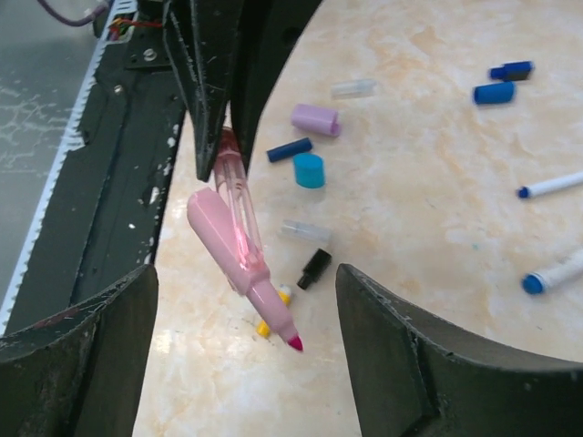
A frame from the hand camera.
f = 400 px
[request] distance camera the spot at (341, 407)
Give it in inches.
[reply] 10.7 inches.
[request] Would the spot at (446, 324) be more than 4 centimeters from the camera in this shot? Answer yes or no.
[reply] Yes.
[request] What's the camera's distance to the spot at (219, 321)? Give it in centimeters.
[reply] 30.5 centimeters.
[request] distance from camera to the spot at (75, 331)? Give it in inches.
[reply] 3.2 inches.
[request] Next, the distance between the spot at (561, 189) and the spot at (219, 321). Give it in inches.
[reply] 11.4 inches.
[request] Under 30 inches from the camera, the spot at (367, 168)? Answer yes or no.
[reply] Yes.
